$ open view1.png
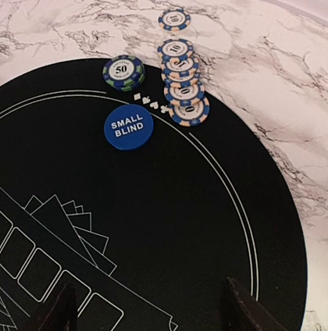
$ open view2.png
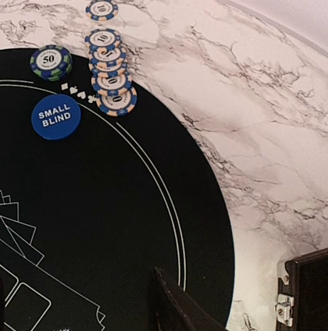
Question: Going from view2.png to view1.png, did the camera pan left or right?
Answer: left

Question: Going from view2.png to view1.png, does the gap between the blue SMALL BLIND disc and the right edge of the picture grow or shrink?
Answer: shrink

